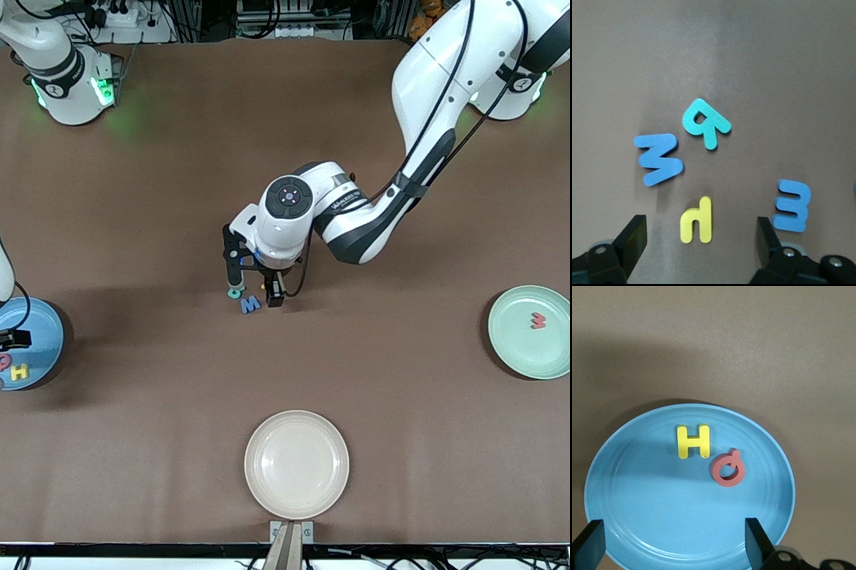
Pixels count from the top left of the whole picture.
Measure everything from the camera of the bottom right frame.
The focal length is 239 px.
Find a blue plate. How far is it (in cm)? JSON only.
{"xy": [646, 489], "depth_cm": 23.7}
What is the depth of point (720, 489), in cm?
24.1
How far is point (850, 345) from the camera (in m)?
0.211
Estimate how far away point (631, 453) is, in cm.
22.5
